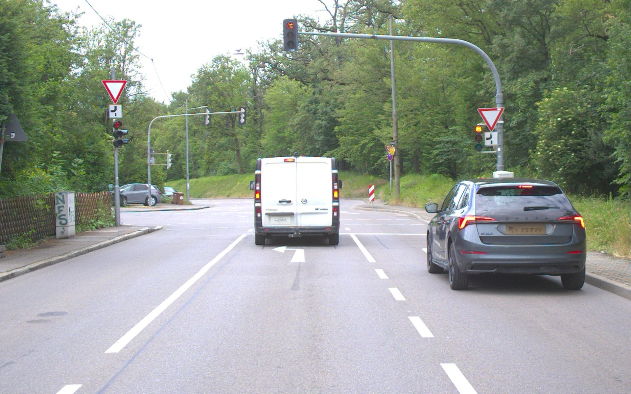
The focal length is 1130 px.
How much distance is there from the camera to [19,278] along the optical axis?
1753cm

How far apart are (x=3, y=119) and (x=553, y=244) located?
11.2 metres

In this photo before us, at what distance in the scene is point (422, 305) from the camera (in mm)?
13658

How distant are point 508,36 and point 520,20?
853 centimetres

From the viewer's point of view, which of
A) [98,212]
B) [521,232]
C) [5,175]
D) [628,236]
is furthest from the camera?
[98,212]

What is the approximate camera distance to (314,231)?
2396 centimetres

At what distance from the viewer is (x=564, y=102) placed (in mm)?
38235

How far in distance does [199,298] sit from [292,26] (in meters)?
21.7

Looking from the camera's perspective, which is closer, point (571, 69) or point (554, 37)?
point (571, 69)

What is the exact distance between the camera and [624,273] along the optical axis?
16.8 metres

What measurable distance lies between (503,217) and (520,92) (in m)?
29.9

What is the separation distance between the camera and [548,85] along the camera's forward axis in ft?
136

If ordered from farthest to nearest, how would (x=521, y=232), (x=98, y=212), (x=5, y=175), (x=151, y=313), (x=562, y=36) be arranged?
(x=562, y=36) > (x=98, y=212) > (x=5, y=175) > (x=521, y=232) > (x=151, y=313)

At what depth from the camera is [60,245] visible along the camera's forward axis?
26139 mm

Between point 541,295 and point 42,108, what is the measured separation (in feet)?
37.0

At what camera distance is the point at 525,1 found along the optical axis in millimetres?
42875

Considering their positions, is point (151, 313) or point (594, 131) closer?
point (151, 313)

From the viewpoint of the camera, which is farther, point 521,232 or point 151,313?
point 521,232

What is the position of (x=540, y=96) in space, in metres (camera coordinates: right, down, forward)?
(8.36, -3.55, 41.45)

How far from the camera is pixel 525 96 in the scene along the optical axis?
42.2m

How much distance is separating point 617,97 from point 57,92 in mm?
19312

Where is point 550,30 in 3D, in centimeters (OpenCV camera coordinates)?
(910, -620, 4327)

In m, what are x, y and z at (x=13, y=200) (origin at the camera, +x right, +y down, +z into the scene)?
(-6.26, 0.15, 23.51)
